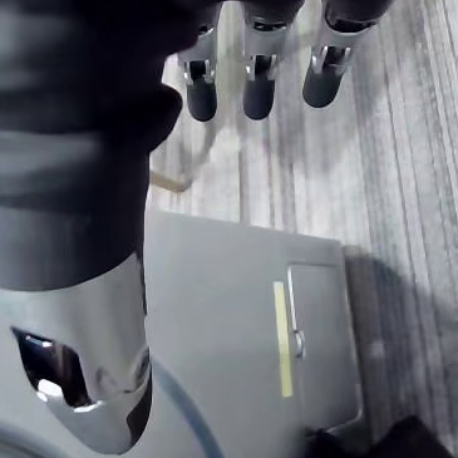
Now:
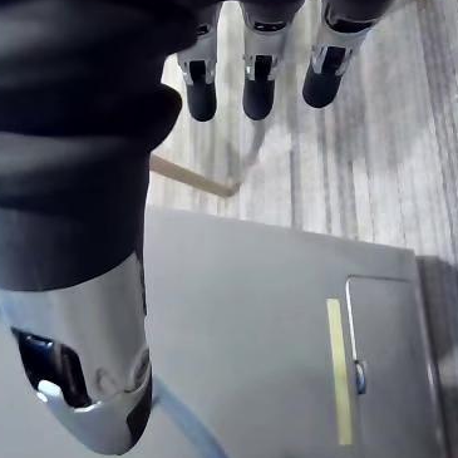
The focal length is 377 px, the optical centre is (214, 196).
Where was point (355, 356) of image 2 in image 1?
[295, 327]
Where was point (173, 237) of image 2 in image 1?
[151, 232]
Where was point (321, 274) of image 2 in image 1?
[269, 261]
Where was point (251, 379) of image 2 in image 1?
[215, 348]
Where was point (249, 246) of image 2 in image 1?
[212, 239]
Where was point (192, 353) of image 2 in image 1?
[168, 328]
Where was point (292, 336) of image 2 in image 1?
[247, 313]
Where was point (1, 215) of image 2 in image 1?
on the gripper
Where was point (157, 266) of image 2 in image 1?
hidden
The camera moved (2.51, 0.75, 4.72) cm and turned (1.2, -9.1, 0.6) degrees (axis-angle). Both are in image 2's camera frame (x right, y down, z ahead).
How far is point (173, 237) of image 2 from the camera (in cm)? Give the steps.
Same point in image 1: (151, 232)
Lens distortion: small
With the camera's turn undone = (151, 232) rotated by (-1.2, 9.1, -0.6) degrees = (212, 240)
Shift in x = 212 - 173 = 39 px
Pixels from centre = 212 - 214 = -2 px
Depth = (focal length * move right - pixels from centre * move ahead) / shift = (377 * 2.51 - (-2) * 4.72) / 39 = (946.27 - (-9.44)) / 39 = 955.71 / 39 = 24.5 cm
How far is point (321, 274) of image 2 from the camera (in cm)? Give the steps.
Same point in image 1: (269, 261)
Lens distortion: small
With the camera's turn undone = (269, 261) rotated by (-1.2, 9.1, -0.6) degrees = (333, 271)
Shift in x = 333 - 321 = 12 px
Pixels from centre = 333 - 214 = 119 px
Depth = (focal length * move right - pixels from centre * move ahead) / shift = (377 * 2.51 - 119 * 4.72) / 12 = (946.27 - 561.68) / 12 = 384.59 / 12 = 32.0 cm
